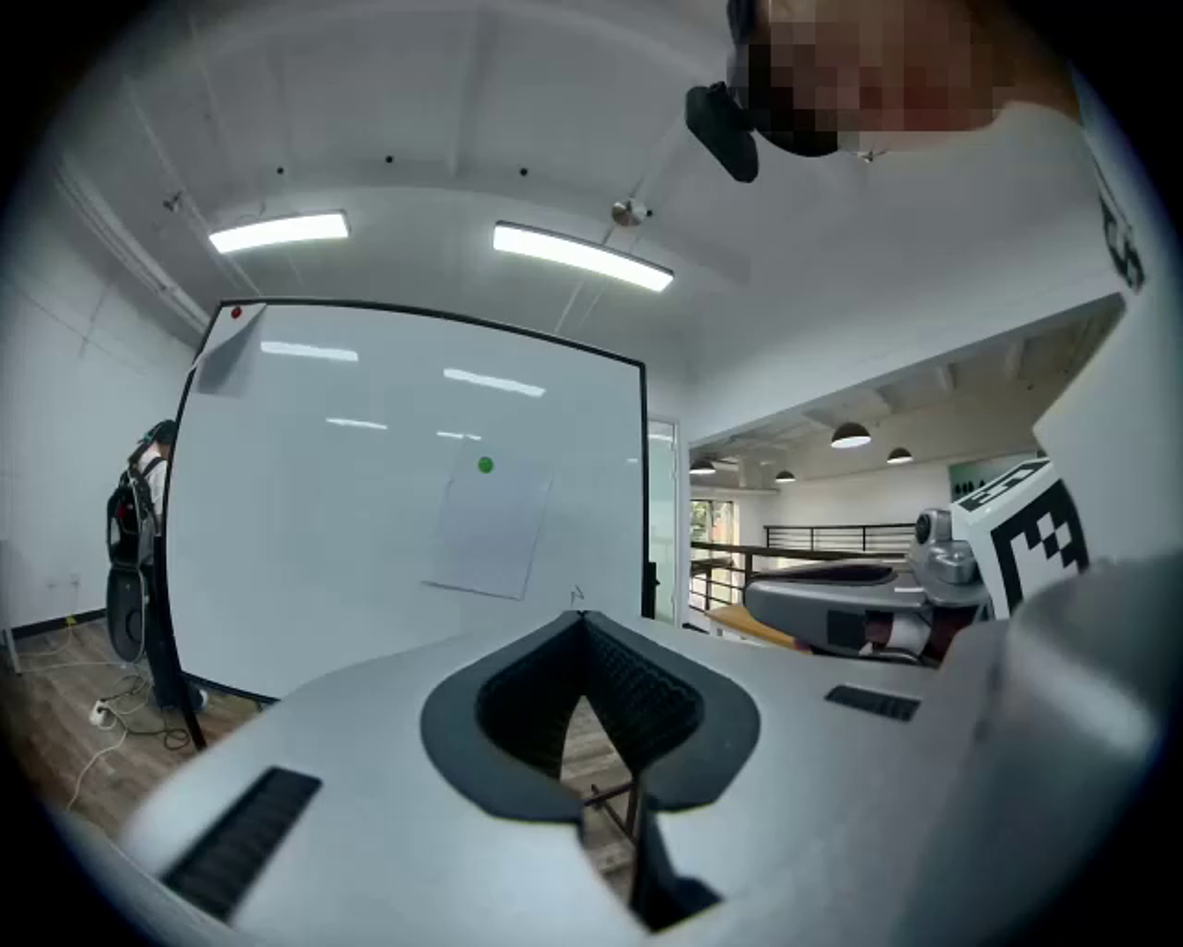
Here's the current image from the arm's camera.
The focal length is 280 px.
Please tell me how long the paper located at (x=494, y=498) is. (Unit: mm)
Answer:
290 mm
What's the minimum gripper opening that fits around the paper located at (x=494, y=498), in mm?
Answer:
200 mm
Compute the depth of the paper located at (x=494, y=498) in camera coordinates. (Unit: mm)
Answer:
556 mm
